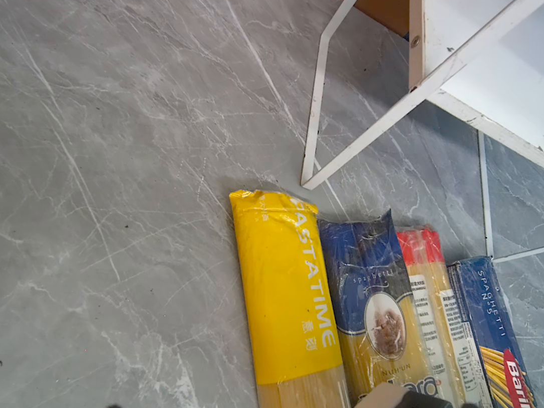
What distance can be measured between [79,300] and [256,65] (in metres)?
0.272

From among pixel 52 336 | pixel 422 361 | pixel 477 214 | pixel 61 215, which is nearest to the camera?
pixel 52 336

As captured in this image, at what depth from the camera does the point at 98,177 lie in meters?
0.278

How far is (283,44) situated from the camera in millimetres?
407

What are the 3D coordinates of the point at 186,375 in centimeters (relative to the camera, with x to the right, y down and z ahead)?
(-6.5, 12.3, 25.3)

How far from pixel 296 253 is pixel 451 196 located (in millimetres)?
272

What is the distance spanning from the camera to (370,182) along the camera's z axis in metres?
0.391

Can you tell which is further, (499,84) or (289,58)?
(289,58)

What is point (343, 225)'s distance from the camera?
328 millimetres

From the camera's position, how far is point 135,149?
0.977 feet

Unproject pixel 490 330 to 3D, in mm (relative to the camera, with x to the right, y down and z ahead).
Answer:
(233, 126, 337)

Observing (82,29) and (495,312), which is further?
(495,312)

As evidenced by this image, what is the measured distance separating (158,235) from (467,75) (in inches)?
10.09

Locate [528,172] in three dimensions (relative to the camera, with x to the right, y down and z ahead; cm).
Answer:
(42.6, -4.8, 53.8)

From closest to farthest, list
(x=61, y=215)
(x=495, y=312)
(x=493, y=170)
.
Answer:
(x=61, y=215), (x=495, y=312), (x=493, y=170)

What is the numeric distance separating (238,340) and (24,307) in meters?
0.150

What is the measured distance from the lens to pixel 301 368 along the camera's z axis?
0.844 ft

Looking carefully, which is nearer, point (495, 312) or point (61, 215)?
point (61, 215)

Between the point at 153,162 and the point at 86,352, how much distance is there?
0.146 metres

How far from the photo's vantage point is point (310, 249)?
0.298 m

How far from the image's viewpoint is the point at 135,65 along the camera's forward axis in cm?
32.4

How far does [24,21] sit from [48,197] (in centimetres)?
14.3

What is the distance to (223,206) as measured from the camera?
311 mm
